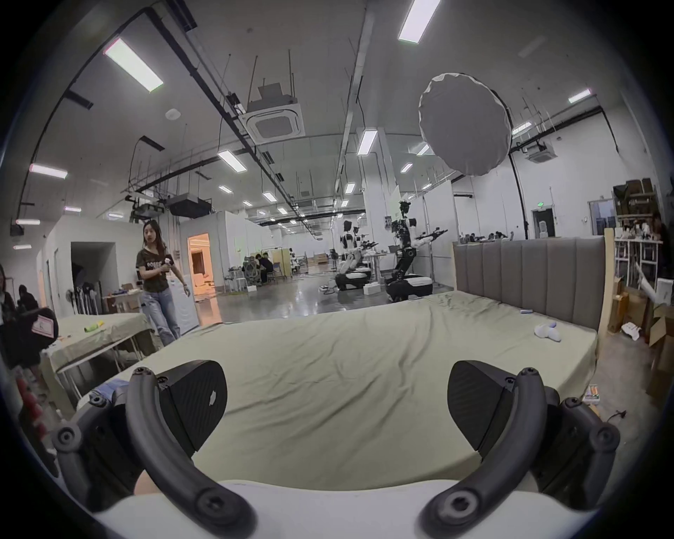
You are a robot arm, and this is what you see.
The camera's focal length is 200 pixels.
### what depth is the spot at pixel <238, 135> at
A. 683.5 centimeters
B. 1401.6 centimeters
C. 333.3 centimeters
C. 333.3 centimeters

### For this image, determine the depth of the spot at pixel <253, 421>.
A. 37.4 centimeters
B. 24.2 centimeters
A. 37.4 centimeters

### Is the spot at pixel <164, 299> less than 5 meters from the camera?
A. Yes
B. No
A. Yes

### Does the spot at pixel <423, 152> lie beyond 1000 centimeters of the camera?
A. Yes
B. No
B. No

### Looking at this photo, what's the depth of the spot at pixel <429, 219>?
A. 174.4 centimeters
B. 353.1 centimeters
B. 353.1 centimeters

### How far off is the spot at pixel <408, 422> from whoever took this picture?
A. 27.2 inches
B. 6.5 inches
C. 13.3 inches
C. 13.3 inches

